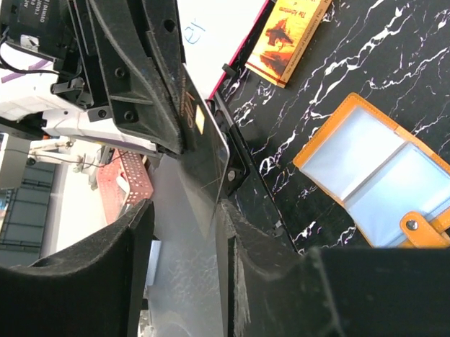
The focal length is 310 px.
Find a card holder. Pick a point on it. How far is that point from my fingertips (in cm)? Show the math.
Where the fingertips would meet: at (182, 204), depth ~ 14.9 cm
Card holder: at (405, 196), depth ~ 29.1 cm
Forward = object depth - fingertip depth = 29.1 - 14.9 = 14.2 cm
Right of the fingertips ~ 20.2 cm
Down from the fingertips ~ 1.0 cm
Straight-line distance = sqrt(forward**2 + right**2 + down**2) = sqrt(14.2**2 + 20.2**2 + 1.0**2) = 24.7 cm
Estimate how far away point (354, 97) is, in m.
0.327
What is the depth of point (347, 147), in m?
0.330
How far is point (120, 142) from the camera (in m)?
0.566
